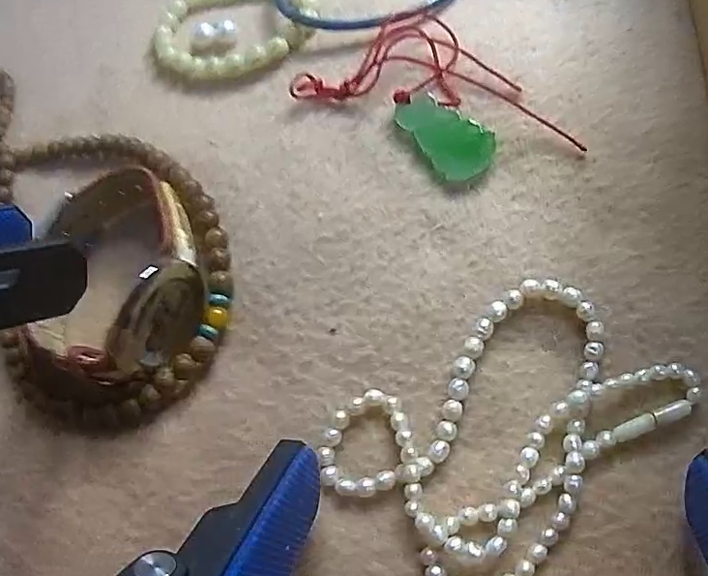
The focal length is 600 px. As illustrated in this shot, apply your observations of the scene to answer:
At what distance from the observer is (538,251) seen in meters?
0.14

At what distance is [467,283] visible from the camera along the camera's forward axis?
140 millimetres

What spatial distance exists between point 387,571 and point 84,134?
0.18 m

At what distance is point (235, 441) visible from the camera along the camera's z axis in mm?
141

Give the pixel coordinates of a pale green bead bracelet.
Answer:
[221,32]

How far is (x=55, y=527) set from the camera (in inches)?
5.73

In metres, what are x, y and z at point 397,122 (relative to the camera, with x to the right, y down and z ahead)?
(0.011, -0.046, 0.161)

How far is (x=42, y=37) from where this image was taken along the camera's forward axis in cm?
23.9

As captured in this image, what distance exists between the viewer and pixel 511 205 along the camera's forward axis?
0.14 m

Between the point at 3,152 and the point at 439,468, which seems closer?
the point at 439,468

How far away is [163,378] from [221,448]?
23 mm

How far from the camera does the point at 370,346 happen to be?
14.1 cm

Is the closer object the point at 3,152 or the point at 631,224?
the point at 631,224

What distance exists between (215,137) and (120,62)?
0.234ft

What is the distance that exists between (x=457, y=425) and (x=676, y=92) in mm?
112

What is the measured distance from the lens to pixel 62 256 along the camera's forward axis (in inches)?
5.37

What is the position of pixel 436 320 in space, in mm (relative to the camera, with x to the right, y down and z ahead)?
(19, 8, 139)

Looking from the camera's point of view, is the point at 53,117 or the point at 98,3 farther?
the point at 98,3

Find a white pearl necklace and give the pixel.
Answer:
(512, 440)
